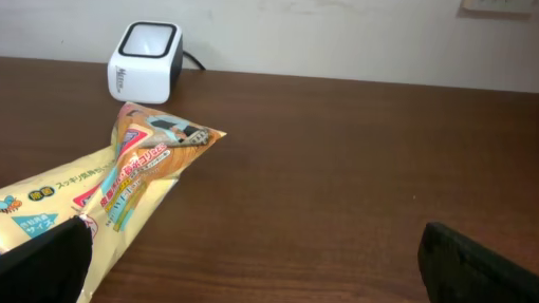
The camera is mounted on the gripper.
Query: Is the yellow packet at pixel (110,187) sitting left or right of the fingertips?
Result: Left
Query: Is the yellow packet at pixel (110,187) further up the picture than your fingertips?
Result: Yes
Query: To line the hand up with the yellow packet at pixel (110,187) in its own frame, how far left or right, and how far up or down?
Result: Left: 0.120 meters and down: 0.105 meters
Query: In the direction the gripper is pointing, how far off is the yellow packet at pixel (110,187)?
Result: 0.160 meters
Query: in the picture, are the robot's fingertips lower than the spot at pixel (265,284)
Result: No
